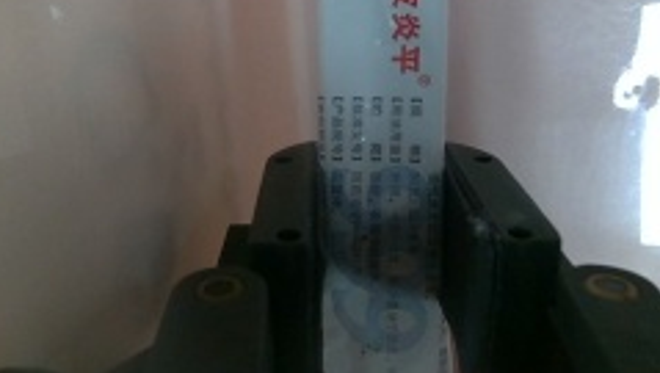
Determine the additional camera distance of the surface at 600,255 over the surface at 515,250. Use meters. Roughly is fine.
0.06
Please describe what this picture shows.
The picture shows a pale package printed with red and dark Chinese characters and a blue design, positioned between two black jaws in front of a pale, glossy surface.
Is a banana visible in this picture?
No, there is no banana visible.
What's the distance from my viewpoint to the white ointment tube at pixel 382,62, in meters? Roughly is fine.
0.09
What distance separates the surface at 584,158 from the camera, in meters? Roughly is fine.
0.13
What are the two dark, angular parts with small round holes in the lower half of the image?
They are the jaws of a gripper.
